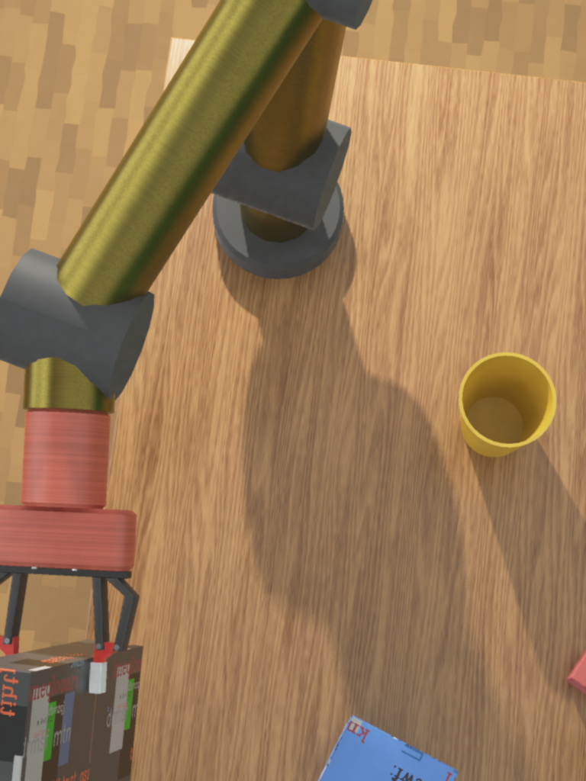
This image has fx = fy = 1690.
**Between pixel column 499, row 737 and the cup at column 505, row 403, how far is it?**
0.31m

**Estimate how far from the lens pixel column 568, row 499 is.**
Roughly 1.58m.

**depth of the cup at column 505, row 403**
Estimated at 1.60m.

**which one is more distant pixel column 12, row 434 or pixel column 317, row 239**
That's pixel column 12, row 434.

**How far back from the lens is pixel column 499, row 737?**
It's 1.53m away.

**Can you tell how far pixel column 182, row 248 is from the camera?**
About 1.64m from the camera.

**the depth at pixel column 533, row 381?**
Maybe 1.53m.

